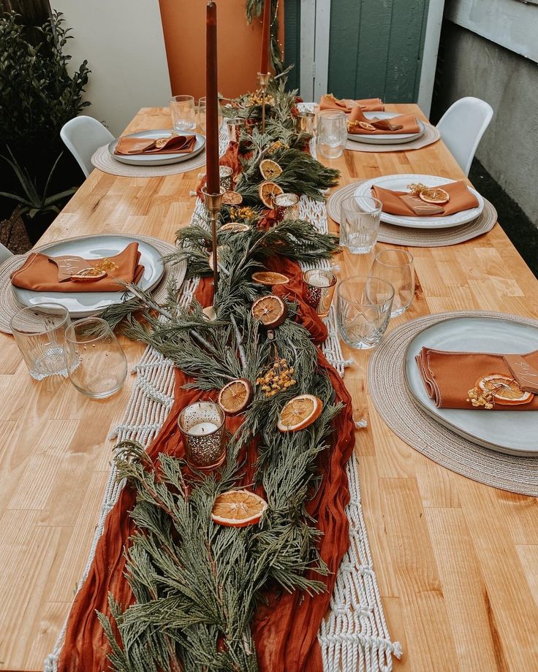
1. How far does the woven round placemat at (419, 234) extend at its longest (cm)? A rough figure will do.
31 centimetres
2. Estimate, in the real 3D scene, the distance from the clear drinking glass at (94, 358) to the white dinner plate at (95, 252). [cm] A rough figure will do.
34 centimetres
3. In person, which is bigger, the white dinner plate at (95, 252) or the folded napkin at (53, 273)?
the white dinner plate
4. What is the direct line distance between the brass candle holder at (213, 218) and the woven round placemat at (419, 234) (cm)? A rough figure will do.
51 centimetres
